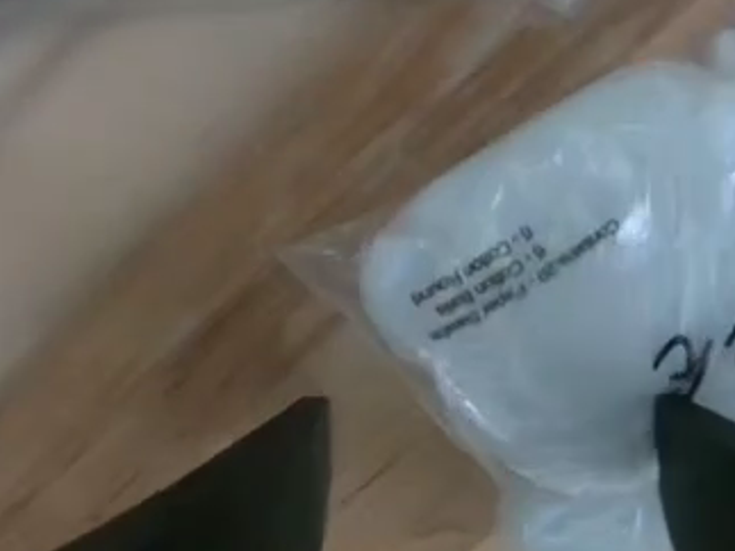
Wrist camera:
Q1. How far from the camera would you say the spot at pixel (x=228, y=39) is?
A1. 0.10 m

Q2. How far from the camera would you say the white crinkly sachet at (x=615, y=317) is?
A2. 0.10 m

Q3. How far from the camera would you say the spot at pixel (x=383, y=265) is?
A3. 0.10 m

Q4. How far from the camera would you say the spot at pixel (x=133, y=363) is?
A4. 0.11 m

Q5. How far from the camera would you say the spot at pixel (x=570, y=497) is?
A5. 0.11 m

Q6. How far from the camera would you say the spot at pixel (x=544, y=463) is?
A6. 0.10 m

